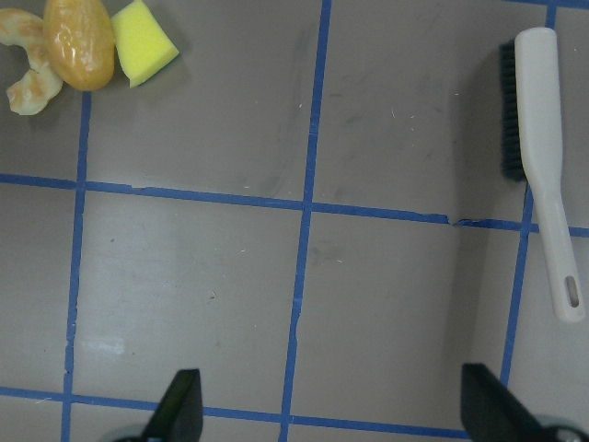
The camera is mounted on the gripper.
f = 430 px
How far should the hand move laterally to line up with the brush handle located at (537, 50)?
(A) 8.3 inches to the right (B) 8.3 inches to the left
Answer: A
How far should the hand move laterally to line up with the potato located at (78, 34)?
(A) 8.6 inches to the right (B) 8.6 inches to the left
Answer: B
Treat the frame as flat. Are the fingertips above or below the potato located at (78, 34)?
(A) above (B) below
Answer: B
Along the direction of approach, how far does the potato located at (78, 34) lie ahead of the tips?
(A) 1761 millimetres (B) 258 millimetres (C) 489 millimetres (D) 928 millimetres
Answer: B
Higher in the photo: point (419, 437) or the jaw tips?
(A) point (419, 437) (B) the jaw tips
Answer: B
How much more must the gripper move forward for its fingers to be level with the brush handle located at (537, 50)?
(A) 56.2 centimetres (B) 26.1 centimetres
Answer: B
